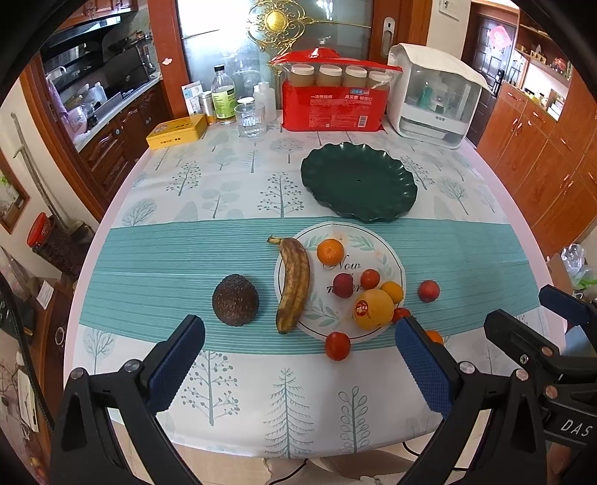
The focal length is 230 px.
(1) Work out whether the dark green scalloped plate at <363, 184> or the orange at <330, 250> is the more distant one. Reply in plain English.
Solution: The dark green scalloped plate sits farther back.
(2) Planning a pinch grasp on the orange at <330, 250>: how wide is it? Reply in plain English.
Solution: My estimate is 4.0 centimeters.
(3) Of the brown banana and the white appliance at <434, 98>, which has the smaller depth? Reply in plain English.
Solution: The brown banana is nearer.
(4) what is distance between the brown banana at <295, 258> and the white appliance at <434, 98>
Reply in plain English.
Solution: Roughly 60.6 centimeters in a straight line.
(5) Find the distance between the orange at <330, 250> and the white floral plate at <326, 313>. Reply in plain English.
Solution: Just about 9.1 centimeters.
